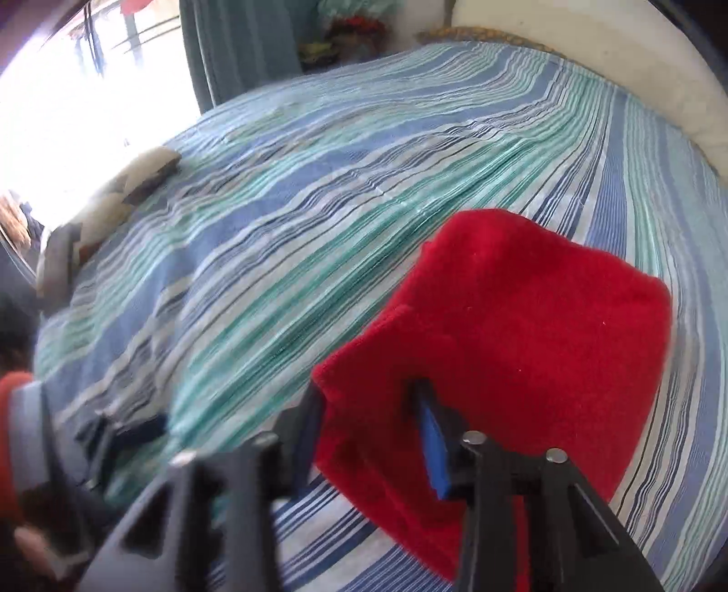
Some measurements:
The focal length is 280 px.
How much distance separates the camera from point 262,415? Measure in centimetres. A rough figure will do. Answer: 13 centimetres
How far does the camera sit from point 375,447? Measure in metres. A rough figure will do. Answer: 0.10 metres
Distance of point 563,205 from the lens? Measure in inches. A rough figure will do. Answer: 9 inches
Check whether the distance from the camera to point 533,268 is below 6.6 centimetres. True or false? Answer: false
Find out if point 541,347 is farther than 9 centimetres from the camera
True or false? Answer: true
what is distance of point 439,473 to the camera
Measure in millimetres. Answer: 67 millimetres
